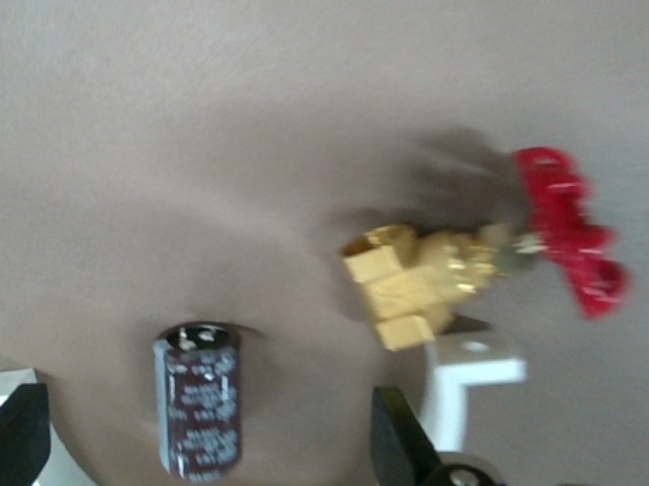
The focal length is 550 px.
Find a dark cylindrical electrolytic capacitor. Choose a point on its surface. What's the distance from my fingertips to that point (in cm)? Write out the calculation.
Where the fingertips would meet: at (210, 415), depth ≈ 16.4 cm
Dark cylindrical electrolytic capacitor: at (198, 354), depth ≈ 17.9 cm
Ahead = object depth − fingertip depth = 17.9 − 16.4 = 1.5 cm
Right of the fingertips ≈ -0.5 cm
Down from the fingertips ≈ -1.5 cm
Total distance = √(ahead² + right² + down²) = √(1.5² + (-0.5)² + (-1.5)²) = 2.2 cm
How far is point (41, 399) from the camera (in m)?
0.145
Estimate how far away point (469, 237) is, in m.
0.166
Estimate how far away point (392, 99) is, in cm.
17.9
